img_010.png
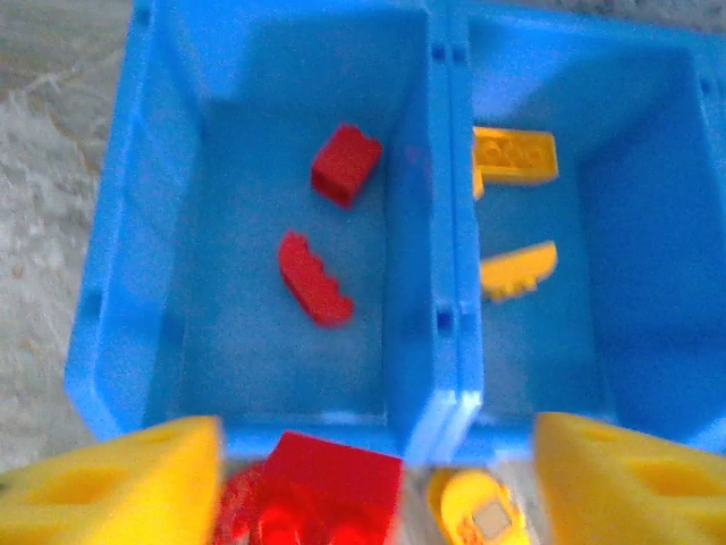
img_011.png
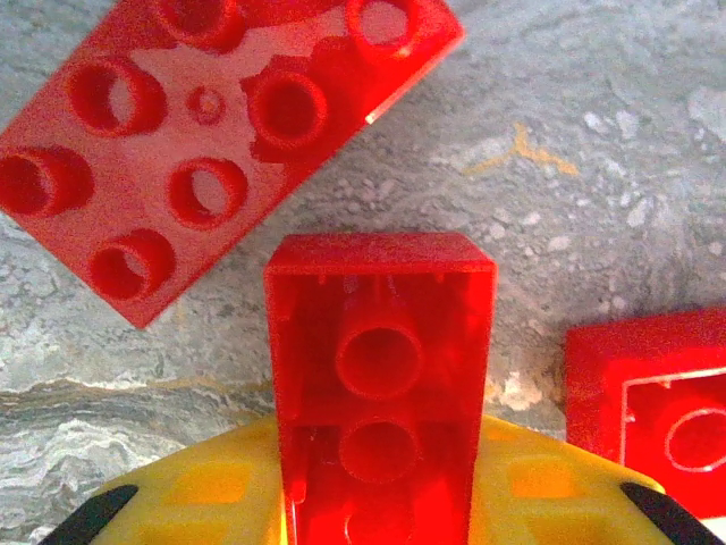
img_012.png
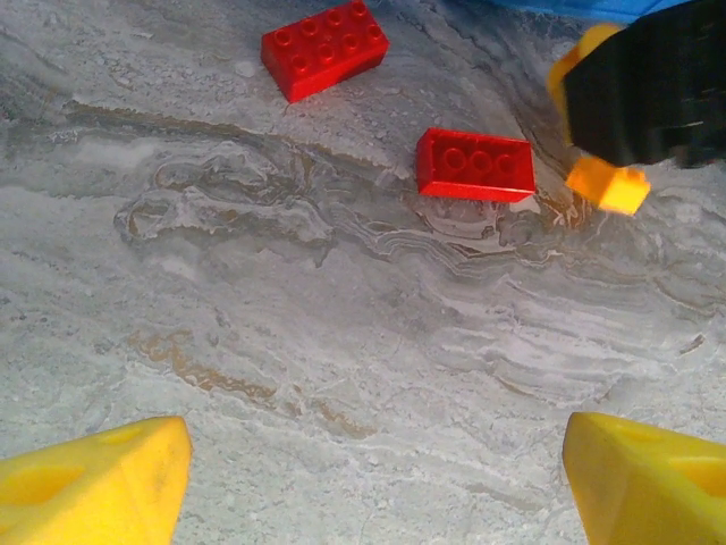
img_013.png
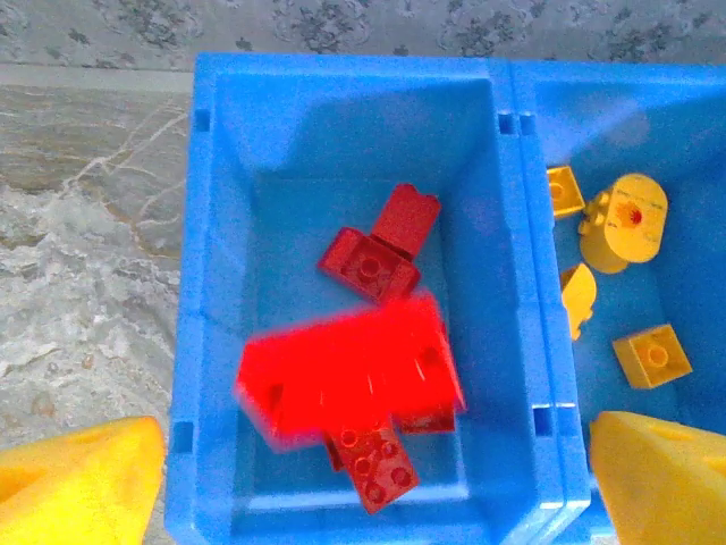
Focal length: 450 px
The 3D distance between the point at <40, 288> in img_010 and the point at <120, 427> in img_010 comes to 6 inches.
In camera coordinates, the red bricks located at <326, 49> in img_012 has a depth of 9 inches.
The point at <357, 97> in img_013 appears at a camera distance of 9 inches.
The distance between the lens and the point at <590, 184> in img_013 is 12 inches.
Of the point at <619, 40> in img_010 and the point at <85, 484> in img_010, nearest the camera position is the point at <85, 484> in img_010.
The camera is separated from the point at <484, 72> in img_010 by 11 inches.
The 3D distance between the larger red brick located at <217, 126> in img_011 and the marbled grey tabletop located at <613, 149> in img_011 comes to 3 inches.
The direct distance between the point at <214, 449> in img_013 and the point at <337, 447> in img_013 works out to 3 inches.
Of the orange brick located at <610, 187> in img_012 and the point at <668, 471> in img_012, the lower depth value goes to the point at <668, 471> in img_012.
